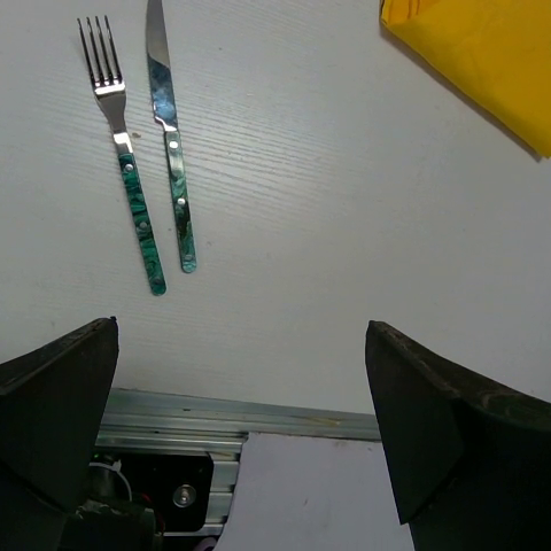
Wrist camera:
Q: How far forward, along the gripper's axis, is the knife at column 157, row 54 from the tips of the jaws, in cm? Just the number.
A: 28.5
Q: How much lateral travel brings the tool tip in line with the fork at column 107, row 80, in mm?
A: left: 112
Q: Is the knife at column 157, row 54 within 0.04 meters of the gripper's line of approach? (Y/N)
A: N
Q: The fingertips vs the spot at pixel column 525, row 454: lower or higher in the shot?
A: higher
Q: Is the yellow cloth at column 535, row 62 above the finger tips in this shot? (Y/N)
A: Y
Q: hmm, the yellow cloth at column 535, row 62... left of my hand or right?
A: right
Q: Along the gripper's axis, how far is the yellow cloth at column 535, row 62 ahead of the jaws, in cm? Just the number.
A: 35.0
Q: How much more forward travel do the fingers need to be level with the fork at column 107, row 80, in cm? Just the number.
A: 26.0
